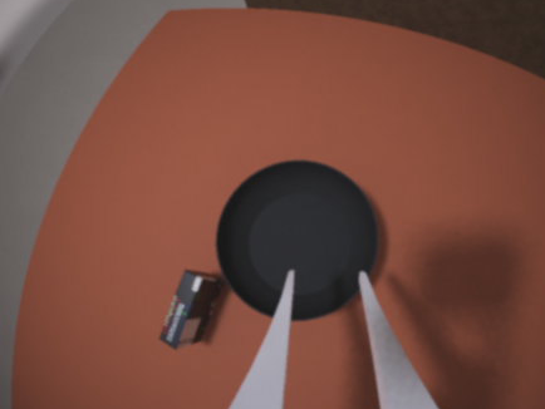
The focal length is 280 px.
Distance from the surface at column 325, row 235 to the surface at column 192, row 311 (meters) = 0.099
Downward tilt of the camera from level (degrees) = 69
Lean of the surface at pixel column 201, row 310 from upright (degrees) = 0
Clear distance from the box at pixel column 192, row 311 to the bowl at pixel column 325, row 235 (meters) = 0.011
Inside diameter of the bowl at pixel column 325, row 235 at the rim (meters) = 0.097
